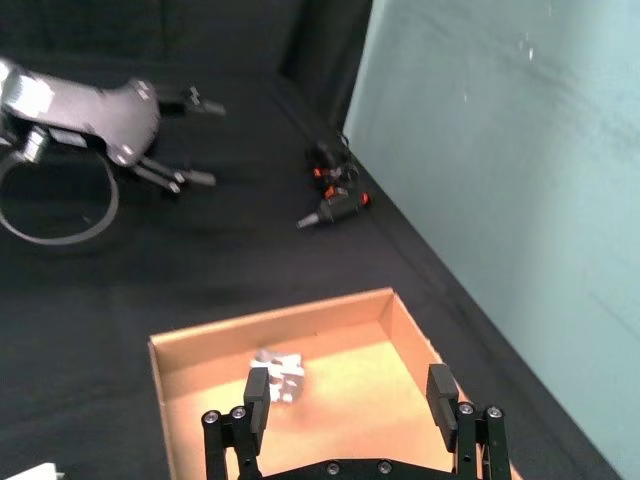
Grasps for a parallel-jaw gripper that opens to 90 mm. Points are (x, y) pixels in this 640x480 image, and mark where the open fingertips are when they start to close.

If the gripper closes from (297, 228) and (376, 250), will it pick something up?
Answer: No

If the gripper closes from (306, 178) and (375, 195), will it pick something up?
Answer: Yes

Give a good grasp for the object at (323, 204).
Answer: [[304, 178], [372, 193]]

